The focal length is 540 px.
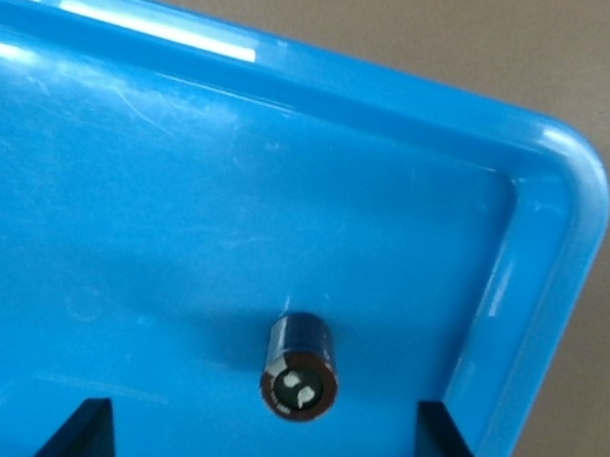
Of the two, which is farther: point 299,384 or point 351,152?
point 351,152

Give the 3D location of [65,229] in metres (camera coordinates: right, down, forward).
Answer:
(-0.106, 0.000, 0.234)

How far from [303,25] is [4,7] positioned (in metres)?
0.112

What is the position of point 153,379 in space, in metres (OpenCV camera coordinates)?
(-0.071, 0.071, 0.249)

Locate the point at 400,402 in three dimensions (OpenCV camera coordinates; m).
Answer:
(0.045, 0.082, 0.250)

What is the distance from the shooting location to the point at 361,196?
230 millimetres

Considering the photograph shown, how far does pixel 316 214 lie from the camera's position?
232 mm

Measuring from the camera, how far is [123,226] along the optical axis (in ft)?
0.766

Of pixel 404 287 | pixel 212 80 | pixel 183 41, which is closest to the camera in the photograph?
pixel 183 41

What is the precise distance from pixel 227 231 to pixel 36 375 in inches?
4.58

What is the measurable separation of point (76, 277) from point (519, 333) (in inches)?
7.62

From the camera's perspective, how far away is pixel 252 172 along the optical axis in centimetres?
22.8

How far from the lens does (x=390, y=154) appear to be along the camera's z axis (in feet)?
0.741

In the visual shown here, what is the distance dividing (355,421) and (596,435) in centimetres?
11.6

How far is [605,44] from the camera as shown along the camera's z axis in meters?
0.217

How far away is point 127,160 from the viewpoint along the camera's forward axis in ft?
0.745

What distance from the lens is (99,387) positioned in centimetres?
25.0

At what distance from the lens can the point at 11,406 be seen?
253mm

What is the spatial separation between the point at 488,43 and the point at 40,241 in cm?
20.9

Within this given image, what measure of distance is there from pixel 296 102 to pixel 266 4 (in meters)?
0.041

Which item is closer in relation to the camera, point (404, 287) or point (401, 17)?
point (401, 17)

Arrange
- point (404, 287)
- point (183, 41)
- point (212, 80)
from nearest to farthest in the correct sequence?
1. point (183, 41)
2. point (212, 80)
3. point (404, 287)

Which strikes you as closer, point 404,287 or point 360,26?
point 360,26
